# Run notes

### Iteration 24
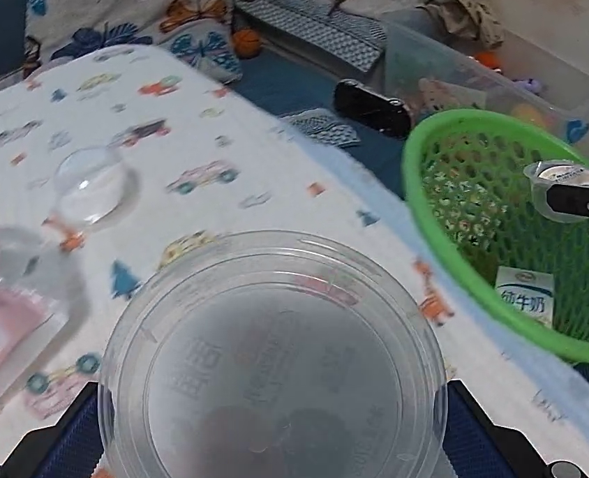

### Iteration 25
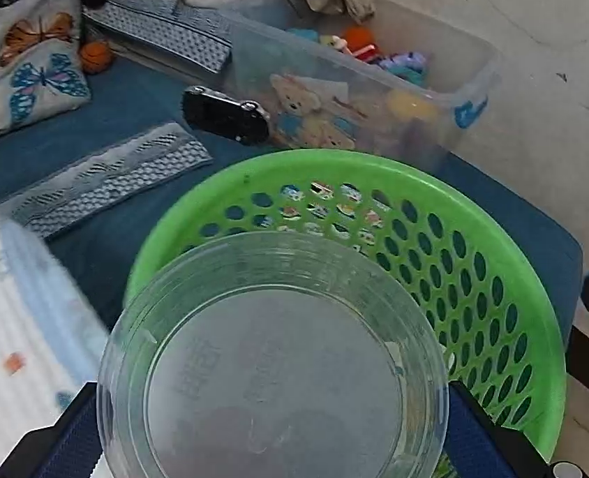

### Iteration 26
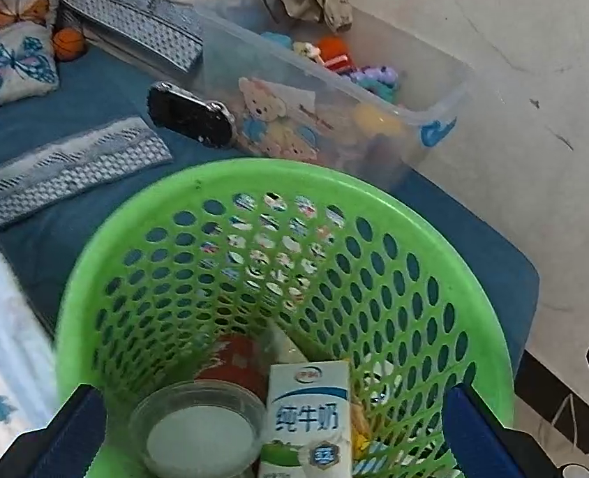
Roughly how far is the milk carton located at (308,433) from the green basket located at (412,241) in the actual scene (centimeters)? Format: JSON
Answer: {"value_cm": 16}
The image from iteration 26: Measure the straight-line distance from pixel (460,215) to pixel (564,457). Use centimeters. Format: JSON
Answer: {"value_cm": 76}
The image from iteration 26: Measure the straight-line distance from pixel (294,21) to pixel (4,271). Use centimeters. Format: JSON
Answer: {"value_cm": 78}
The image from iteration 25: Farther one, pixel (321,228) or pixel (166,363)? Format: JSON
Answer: {"value": "pixel (321,228)"}
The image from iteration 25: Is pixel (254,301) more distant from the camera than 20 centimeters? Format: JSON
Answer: {"value": false}
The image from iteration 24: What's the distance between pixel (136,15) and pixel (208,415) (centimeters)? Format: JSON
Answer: {"value_cm": 111}
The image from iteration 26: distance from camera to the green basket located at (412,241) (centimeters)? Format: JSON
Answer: {"value_cm": 30}
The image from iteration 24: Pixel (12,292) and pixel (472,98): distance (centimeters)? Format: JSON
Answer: {"value_cm": 77}
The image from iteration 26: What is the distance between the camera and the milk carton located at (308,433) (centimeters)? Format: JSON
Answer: {"value_cm": 28}
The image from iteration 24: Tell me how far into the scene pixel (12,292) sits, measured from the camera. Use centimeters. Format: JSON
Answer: {"value_cm": 18}
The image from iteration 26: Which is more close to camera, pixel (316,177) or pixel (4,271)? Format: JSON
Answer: {"value": "pixel (4,271)"}
